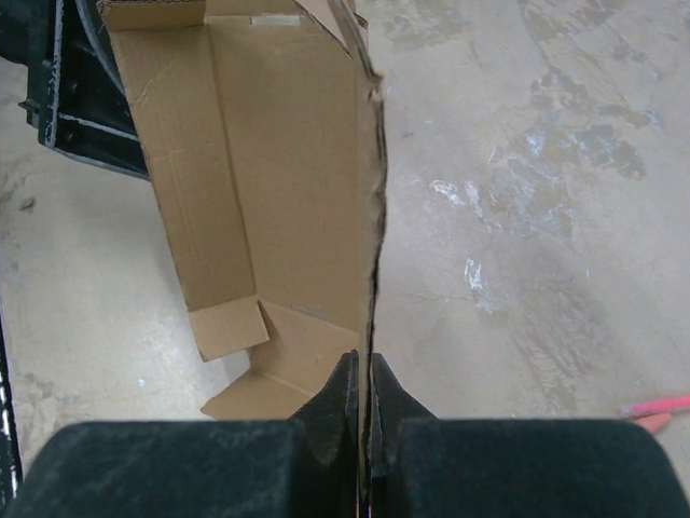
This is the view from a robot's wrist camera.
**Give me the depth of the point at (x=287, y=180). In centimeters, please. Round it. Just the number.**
24

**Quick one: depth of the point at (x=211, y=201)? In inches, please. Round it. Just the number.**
10

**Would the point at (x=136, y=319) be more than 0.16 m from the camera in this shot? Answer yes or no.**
yes

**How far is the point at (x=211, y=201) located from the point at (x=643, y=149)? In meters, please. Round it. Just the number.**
0.34

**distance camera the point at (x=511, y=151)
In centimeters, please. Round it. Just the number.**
39

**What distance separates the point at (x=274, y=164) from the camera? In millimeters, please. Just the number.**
240

